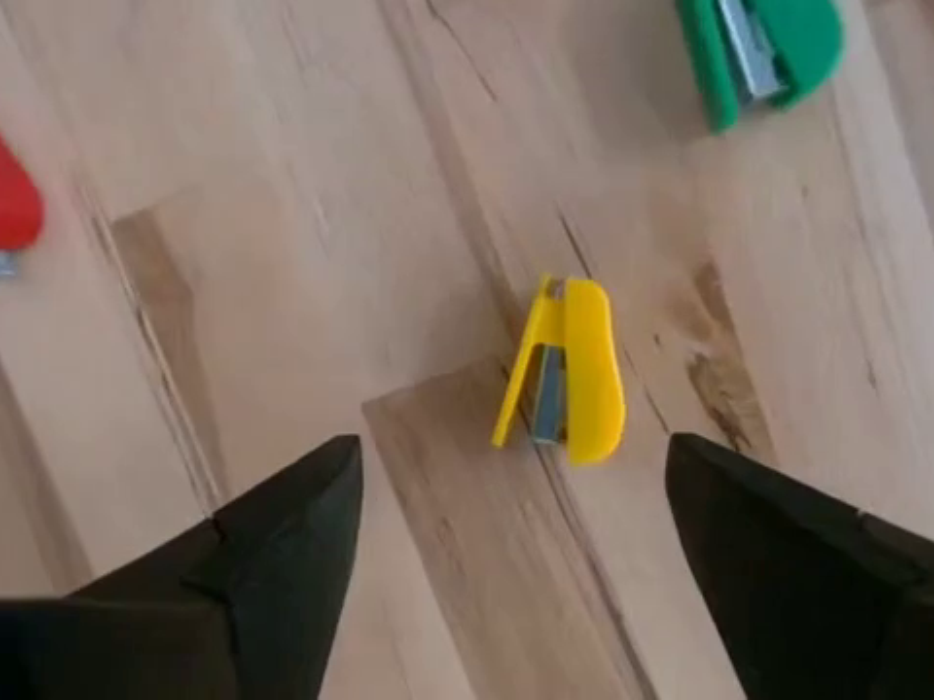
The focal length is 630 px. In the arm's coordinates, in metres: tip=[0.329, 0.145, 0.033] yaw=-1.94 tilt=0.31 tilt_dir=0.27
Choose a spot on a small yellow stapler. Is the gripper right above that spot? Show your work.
Small yellow stapler: at (580, 407)
Spot straight below the gripper: (538, 424)
Gap right in the image ~ 0.009 m
Gap up in the image ~ 0.005 m
Image right, in the arm's axes = (cos(yaw), sin(yaw)) = (cos(-1.94), sin(-1.94)) = (-0.361, -0.933)
Image up, in the arm's axes = (-sin(yaw), cos(yaw)) = (0.933, -0.361)
Move = gap right * image right + gap up * image up = 0.009 * (-0.361, -0.933) + 0.005 * (0.933, -0.361) = (0.001, -0.010) m
Target = tip + move = (0.329, 0.145) + (0.001, -0.010) = (0.330, 0.135) m
Length of the move = sqrt(0.001**2 + (-0.010)**2) = 0.010 m
Lined up (within 0.02 m)? 0.010 < 0.02, so yes
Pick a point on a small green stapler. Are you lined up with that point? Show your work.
Small green stapler: at (761, 41)
Spot straight below the gripper: (538, 424)
Gap right in the image ~ 0.041 m
Gap up in the image ~ 0.077 m
Image right, in the arm's axes = (cos(yaw), sin(yaw)) = (cos(-1.94), sin(-1.94)) = (-0.361, -0.933)
Image up, in the arm's axes = (-sin(yaw), cos(yaw)) = (0.933, -0.361)
Move = gap right * image right + gap up * image up = 0.041 * (-0.361, -0.933) + 0.077 * (0.933, -0.361) = (0.057, -0.066) m
Target = tip + move = (0.329, 0.145) + (0.057, -0.066) = (0.386, 0.079) m
Length of the move = sqrt(0.057**2 + (-0.066)**2) = 0.087 m
Lined up (within 0.02 m)? 0.087 >= 0.02, so no
